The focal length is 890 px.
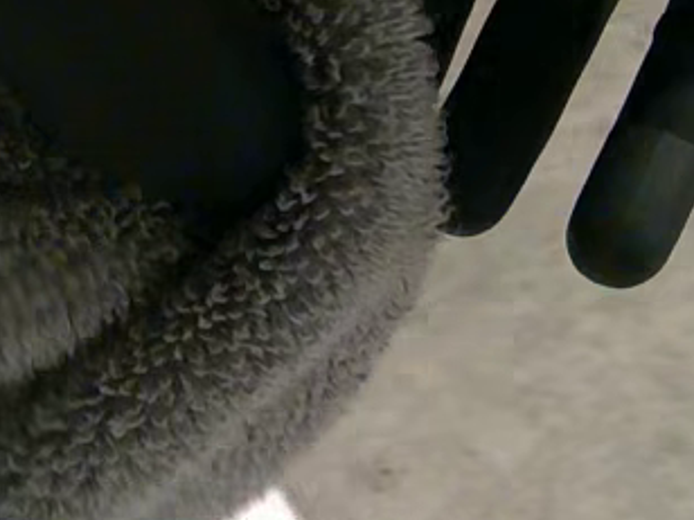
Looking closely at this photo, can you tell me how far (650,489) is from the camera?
59.5cm

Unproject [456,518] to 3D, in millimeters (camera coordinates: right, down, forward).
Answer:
(79, 187, 640)

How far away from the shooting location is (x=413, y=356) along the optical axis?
2.151 ft

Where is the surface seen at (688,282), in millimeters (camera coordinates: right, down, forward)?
(228, 15, 592)

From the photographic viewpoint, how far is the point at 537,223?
0.63m

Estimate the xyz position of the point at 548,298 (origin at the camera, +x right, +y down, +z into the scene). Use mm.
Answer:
(141, 27, 623)

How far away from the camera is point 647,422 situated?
59.7 centimetres

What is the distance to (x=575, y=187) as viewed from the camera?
619 mm

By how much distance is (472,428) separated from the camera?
0.64m

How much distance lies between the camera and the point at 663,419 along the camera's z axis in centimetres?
59.4

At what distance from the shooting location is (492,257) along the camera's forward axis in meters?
0.64

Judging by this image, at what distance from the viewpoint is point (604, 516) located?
60.5 cm
